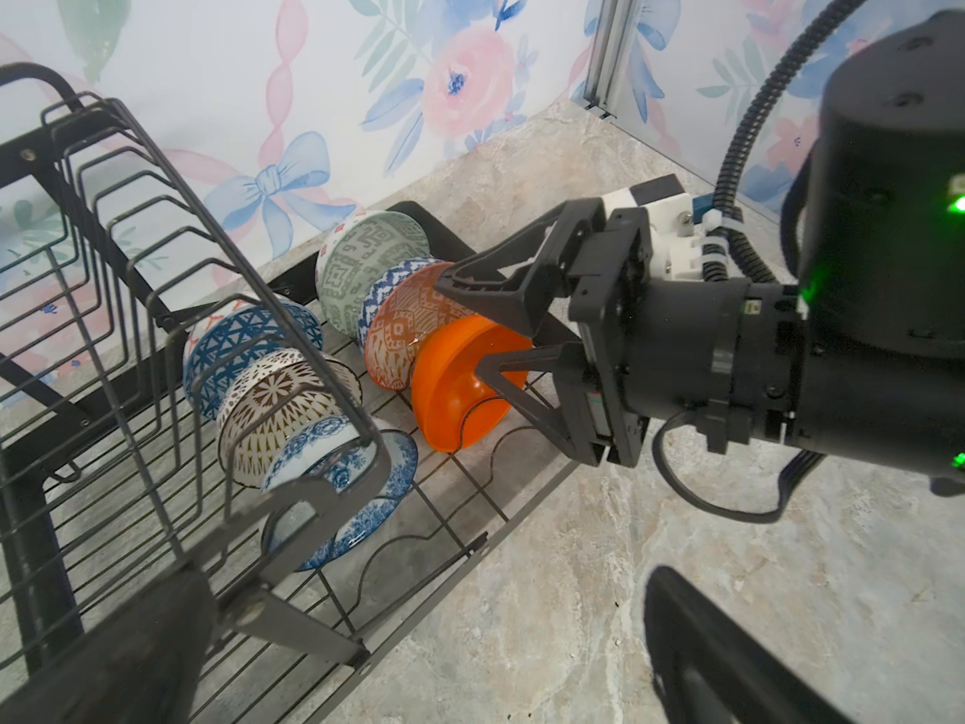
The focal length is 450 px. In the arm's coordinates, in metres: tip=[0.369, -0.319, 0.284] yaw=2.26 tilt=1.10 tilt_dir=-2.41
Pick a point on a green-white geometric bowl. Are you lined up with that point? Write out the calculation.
Green-white geometric bowl: pixel (361, 264)
Spot straight below the gripper: (454, 661)
Offset right in the image: about -0.064 m
Offset up in the image: about 0.253 m
Image right, in the arm's axes = (cos(yaw), sin(yaw)) = (cos(2.26), sin(2.26)) = (-0.636, 0.772)
Image up, in the arm's axes = (-sin(yaw), cos(yaw)) = (-0.772, -0.636)
Move = offset right * image right + offset up * image up = -0.064 * (-0.636, 0.772) + 0.253 * (-0.772, -0.636) = (-0.155, -0.210) m
Goal = tip + move = (0.369, -0.319) + (-0.155, -0.210) = (0.214, -0.529) m
Length of the move = sqrt((-0.155)^2 + (-0.210)^2) = 0.261 m
Lined up (within 0.02 m)? 0.261 >= 0.02, so no
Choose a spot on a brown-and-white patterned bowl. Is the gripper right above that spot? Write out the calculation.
Brown-and-white patterned bowl: pixel (288, 413)
Spot straight below the gripper: (454, 661)
Offset right in the image: about -0.109 m
Offset up in the image: about 0.132 m
Image right, in the arm's axes = (cos(yaw), sin(yaw)) = (cos(2.26), sin(2.26)) = (-0.636, 0.772)
Image up, in the arm's axes = (-sin(yaw), cos(yaw)) = (-0.772, -0.636)
Move = offset right * image right + offset up * image up = -0.109 * (-0.636, 0.772) + 0.132 * (-0.772, -0.636) = (-0.033, -0.168) m
Goal = tip + move = (0.369, -0.319) + (-0.033, -0.168) = (0.336, -0.487) m
Length of the move = sqrt((-0.033)^2 + (-0.168)^2) = 0.171 m
Lined up (within 0.02 m)? 0.171 >= 0.02, so no
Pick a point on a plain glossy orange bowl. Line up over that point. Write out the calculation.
Plain glossy orange bowl: pixel (455, 394)
Spot straight below the gripper: (454, 661)
Offset right in the image: about 0.010 m
Offset up in the image: about 0.158 m
Image right, in the arm's axes = (cos(yaw), sin(yaw)) = (cos(2.26), sin(2.26)) = (-0.636, 0.772)
Image up, in the arm's axes = (-sin(yaw), cos(yaw)) = (-0.772, -0.636)
Move = offset right * image right + offset up * image up = 0.010 * (-0.636, 0.772) + 0.158 * (-0.772, -0.636) = (-0.128, -0.093) m
Goal = tip + move = (0.369, -0.319) + (-0.128, -0.093) = (0.241, -0.412) m
Length of the move = sqrt((-0.128)^2 + (-0.093)^2) = 0.158 m
Already lined up (within 0.02 m)? 0.158 >= 0.02, so no
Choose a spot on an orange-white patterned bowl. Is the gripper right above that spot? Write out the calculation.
Orange-white patterned bowl: pixel (410, 330)
Spot straight below the gripper: (454, 661)
Offset right in the image: about -0.022 m
Offset up in the image: about 0.189 m
Image right, in the arm's axes = (cos(yaw), sin(yaw)) = (cos(2.26), sin(2.26)) = (-0.636, 0.772)
Image up, in the arm's axes = (-sin(yaw), cos(yaw)) = (-0.772, -0.636)
Move = offset right * image right + offset up * image up = -0.022 * (-0.636, 0.772) + 0.189 * (-0.772, -0.636) = (-0.132, -0.137) m
Goal = tip + move = (0.369, -0.319) + (-0.132, -0.137) = (0.237, -0.456) m
Length of the move = sqrt((-0.132)^2 + (-0.137)^2) = 0.190 m
Lined up (within 0.02 m)? 0.190 >= 0.02, so no
